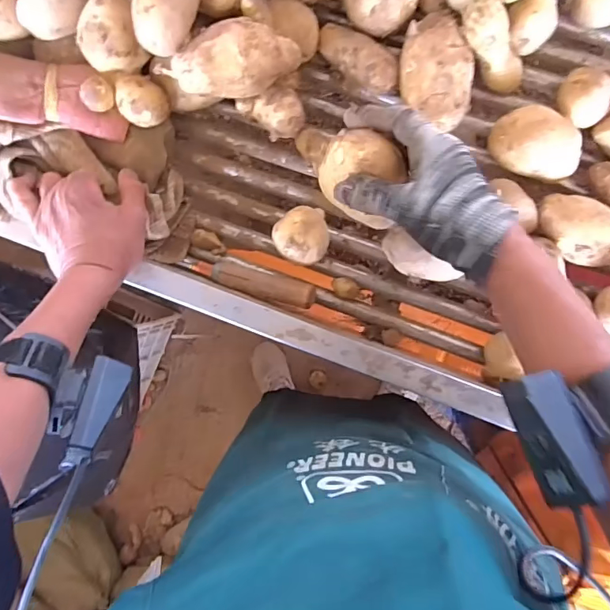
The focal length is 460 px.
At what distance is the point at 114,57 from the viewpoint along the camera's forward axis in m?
0.390

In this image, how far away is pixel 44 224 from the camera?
40.6 centimetres

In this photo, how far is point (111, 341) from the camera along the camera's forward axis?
2.873 feet

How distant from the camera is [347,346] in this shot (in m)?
0.420

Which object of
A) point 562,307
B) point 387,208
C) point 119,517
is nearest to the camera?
point 562,307

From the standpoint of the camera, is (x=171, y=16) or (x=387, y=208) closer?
(x=387, y=208)

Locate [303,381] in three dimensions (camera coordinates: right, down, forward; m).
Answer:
(-0.004, 0.188, 1.199)

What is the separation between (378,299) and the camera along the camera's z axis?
468 mm

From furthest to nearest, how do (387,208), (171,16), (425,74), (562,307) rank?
(425,74)
(171,16)
(387,208)
(562,307)

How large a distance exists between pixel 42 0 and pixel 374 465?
46.8cm

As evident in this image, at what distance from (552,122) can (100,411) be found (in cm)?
43.4

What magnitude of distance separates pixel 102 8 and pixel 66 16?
0.043 metres

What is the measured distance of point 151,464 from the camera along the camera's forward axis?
138.2 centimetres

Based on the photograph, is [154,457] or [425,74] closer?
[425,74]

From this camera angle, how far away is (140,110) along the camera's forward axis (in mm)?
408

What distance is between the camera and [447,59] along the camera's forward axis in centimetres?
39.2

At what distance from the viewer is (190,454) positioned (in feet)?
4.521

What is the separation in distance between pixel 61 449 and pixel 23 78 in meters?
0.617

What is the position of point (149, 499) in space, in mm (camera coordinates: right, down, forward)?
(-435, 539, 1362)

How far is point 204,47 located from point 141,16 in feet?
0.174

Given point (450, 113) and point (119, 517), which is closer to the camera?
point (450, 113)

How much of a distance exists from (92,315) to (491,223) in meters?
0.313

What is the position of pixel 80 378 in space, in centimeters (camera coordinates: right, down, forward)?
(-16.3, 5.2, 34.4)
